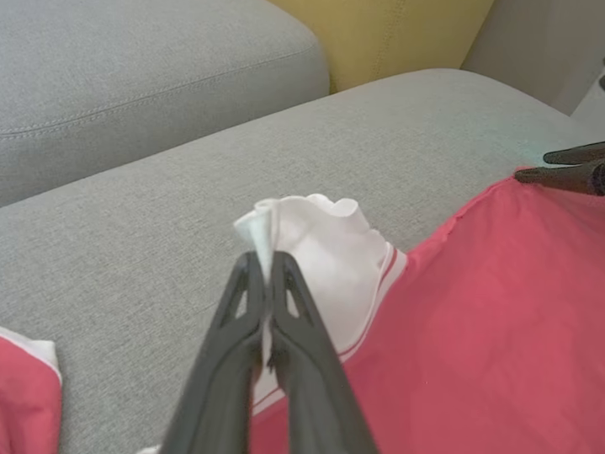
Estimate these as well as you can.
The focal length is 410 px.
The range from the camera to the point at <216, 259> is 10.3 inches.
The estimated depth of the point at <51, 408> from the camera is 6.9 inches.
Measured from the camera, the point at <565, 333> is 10.6 inches away.
Between the point at <20, 282> and the point at <34, 136>, the distance is 9.1 inches.
The distance separating the point at <143, 390> and the point at <565, 333> is roughly 10.0 inches.
Between the point at <240, 94> and the point at <20, 282>, the greater distance from the camera belongs to the point at <240, 94>.
